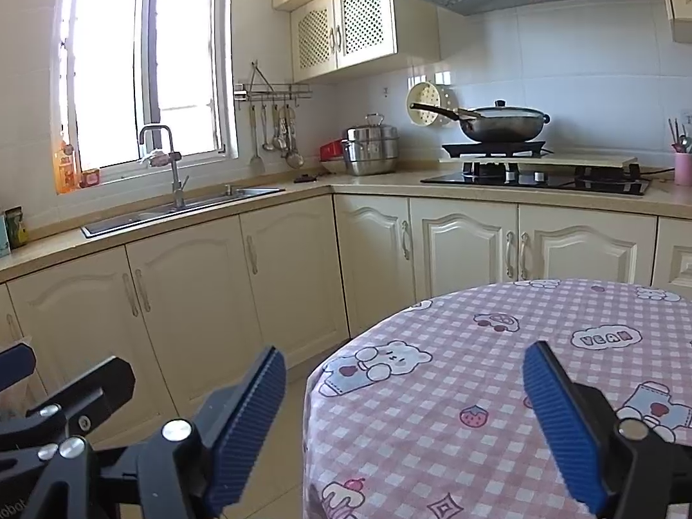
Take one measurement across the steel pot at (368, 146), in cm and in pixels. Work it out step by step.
Real size ≈ 26.8 cm
Edges: (343, 149), (398, 140)
Size in pixels = √((398 − 343)² + (149 − 140)²) = 56 px
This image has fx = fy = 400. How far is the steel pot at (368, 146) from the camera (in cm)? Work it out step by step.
Distance from the camera = focal length × real size / size in pixels = 400 × 26.8 / 56 = 191.4 cm
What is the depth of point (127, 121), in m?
1.439
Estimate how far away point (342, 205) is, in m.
1.568
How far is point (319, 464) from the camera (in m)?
0.285
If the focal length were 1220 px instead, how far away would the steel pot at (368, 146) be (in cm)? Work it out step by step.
Distance from the camera = focal length × real size / size in pixels = 1220 × 26.8 / 56 = 583.9 cm
